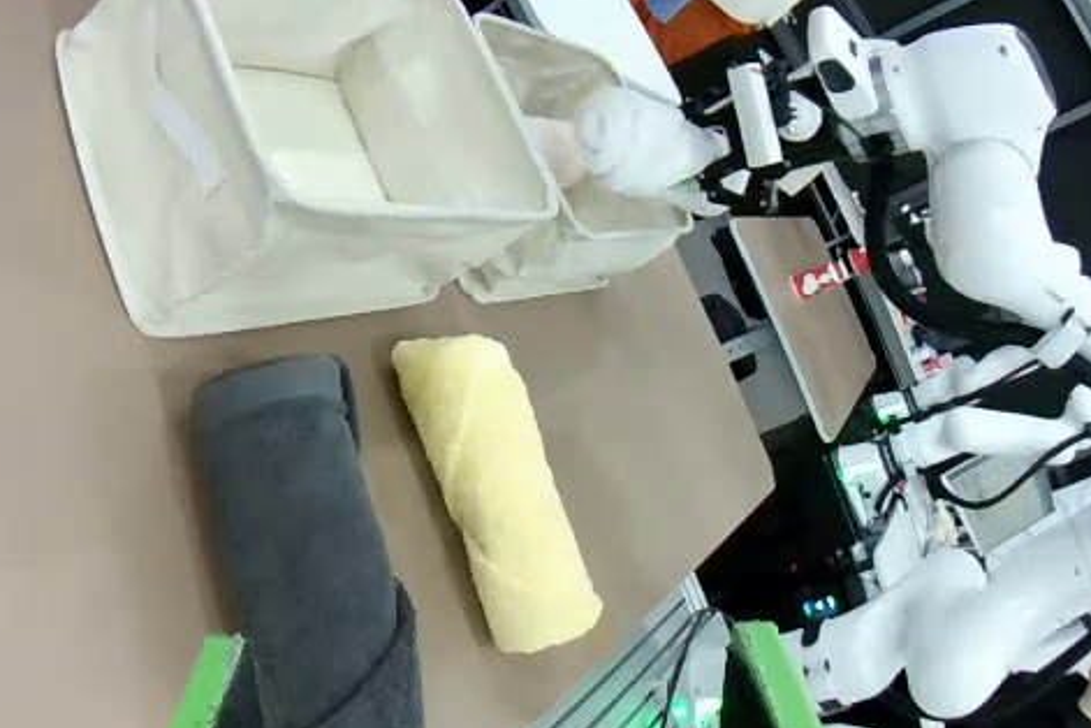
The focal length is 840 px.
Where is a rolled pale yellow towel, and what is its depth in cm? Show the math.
Pixel: (494, 485)
Opposite edges: (443, 337), (558, 646)
Apparent size = √((558 - 443)² + (646 - 337)²) = 330 px
Real size ≈ 21.6 cm
Depth = focal length · real size / apparent size = 840 · 21.6 / 330 = 55.0 cm
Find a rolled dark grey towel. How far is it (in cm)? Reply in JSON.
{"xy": [309, 566], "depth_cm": 38.7}
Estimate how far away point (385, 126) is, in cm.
63.7
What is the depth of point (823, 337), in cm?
222.5
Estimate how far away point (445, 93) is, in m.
0.612
